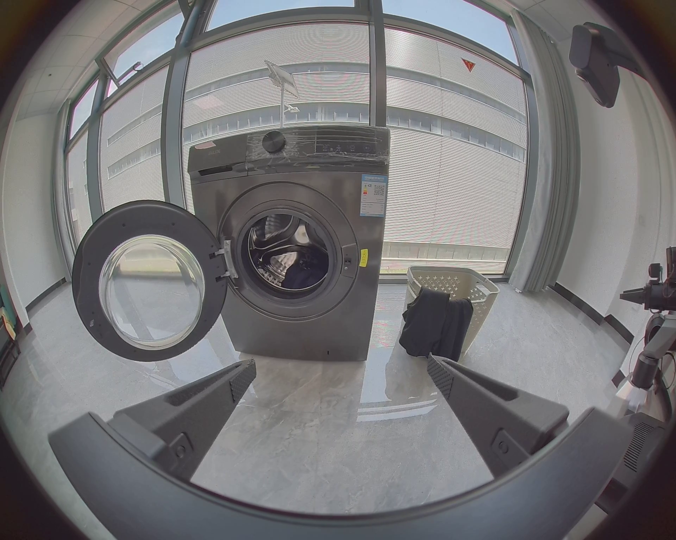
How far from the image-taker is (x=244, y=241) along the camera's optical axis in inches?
21.22

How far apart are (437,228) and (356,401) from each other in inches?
50.77

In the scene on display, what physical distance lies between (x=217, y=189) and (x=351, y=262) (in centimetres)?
45.2

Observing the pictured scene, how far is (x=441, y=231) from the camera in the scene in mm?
1306

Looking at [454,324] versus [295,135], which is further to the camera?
[454,324]

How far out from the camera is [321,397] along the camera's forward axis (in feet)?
1.919

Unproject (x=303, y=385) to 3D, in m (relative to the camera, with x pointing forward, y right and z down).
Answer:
(0.627, -0.132, 0.448)

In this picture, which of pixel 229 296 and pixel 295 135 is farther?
pixel 229 296

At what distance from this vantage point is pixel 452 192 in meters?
1.180

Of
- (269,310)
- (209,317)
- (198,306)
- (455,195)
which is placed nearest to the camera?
(198,306)

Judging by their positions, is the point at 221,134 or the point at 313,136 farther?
the point at 221,134

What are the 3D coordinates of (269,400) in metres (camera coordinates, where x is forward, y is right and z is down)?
(0.556, -0.247, 0.478)

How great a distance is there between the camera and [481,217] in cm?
125.4

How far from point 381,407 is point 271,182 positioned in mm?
799

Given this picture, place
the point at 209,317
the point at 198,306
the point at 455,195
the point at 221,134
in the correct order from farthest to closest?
1. the point at 455,195
2. the point at 221,134
3. the point at 209,317
4. the point at 198,306

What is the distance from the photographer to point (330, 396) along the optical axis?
23.28 inches

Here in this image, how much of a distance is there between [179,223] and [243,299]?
32.9 centimetres

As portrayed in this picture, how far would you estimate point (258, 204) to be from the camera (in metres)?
0.477

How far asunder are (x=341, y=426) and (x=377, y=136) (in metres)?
0.860

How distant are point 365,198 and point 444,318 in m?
0.494

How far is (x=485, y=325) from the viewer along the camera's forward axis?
89.7 cm

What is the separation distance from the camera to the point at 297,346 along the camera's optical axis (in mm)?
687

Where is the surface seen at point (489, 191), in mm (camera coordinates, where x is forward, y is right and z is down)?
(1161, 1251, -645)
